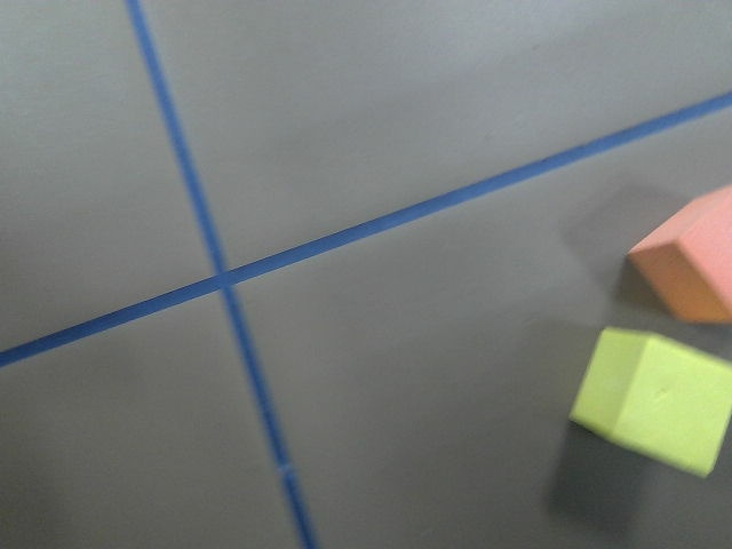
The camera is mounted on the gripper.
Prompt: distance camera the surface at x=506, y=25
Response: ~376mm

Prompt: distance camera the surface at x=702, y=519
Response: ~356mm

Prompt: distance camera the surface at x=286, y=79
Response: ~372mm

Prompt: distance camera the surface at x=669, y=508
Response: ~356mm

